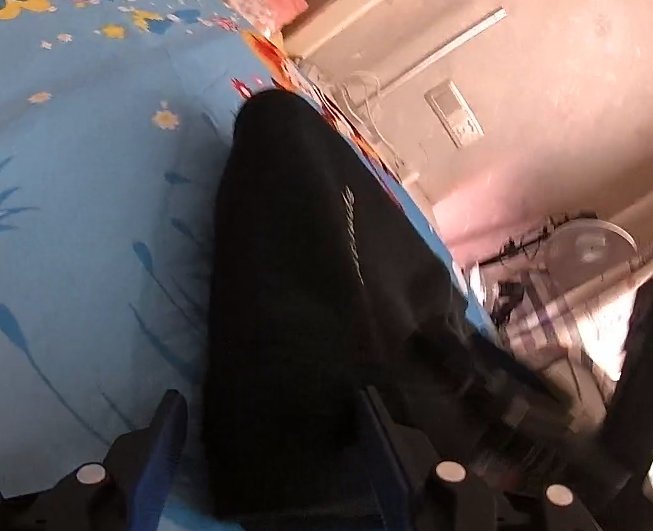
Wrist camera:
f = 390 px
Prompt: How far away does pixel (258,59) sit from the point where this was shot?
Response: About 398 millimetres.

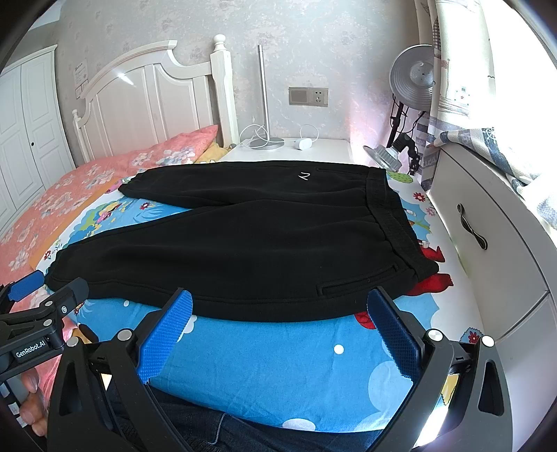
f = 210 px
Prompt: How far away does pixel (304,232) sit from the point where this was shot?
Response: About 331 millimetres.

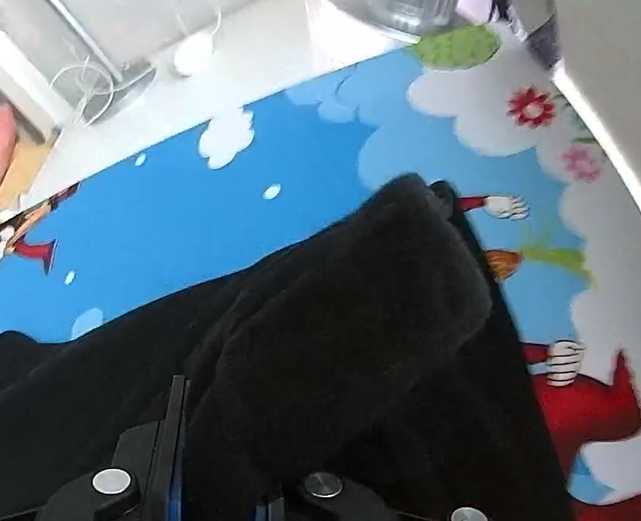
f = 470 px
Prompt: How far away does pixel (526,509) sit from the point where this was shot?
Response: About 152 millimetres.

